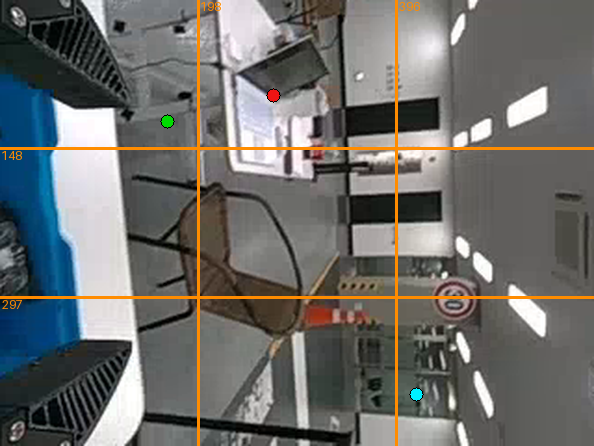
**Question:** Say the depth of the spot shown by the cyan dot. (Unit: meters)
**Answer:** Roughly 7.15 m

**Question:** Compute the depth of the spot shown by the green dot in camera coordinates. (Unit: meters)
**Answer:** Roughly 2.08 m

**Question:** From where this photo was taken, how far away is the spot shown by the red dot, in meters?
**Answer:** Roughly 1.40 m

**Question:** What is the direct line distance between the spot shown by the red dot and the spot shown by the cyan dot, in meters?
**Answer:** Roughly 7.05 m

